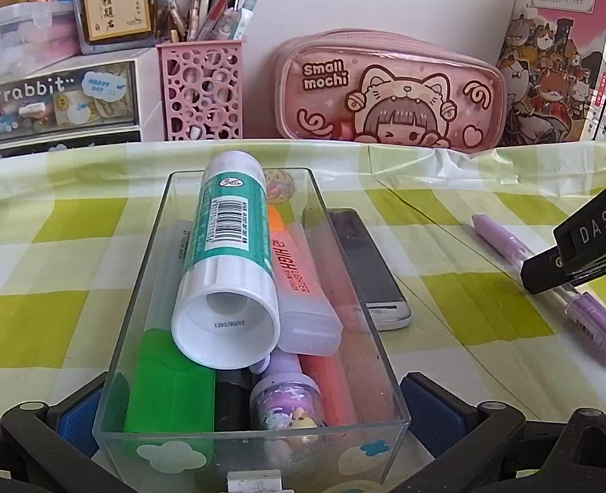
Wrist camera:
**Would you say the spot at pixel (463, 224) or the spot at pixel (147, 366) is farther from the camera?**
The spot at pixel (463, 224)

**Am I right that the spot at pixel (334, 87) is closer to the camera than the spot at pixel (468, 258), or not? (Y/N)**
N

**How far away does the spot at pixel (181, 20) sit from the point where this was shot? No need to be exact.**
0.37m

**Looking at this photo, is the spot at pixel (425, 99) farther from the camera than the spot at pixel (257, 380)? (Y/N)**
Y

